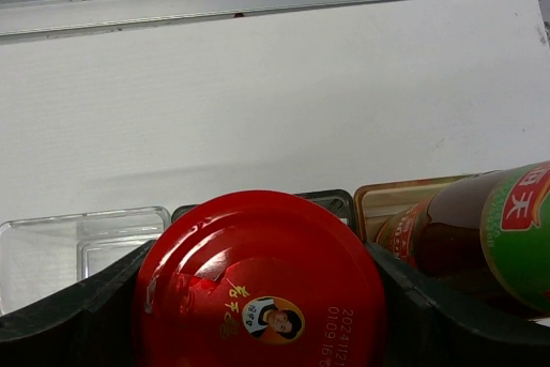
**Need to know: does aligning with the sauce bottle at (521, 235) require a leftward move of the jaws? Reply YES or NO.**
NO

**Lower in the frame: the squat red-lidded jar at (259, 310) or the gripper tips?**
the squat red-lidded jar at (259, 310)

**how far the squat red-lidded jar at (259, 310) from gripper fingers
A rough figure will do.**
~5 cm

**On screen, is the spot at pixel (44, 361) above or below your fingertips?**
below

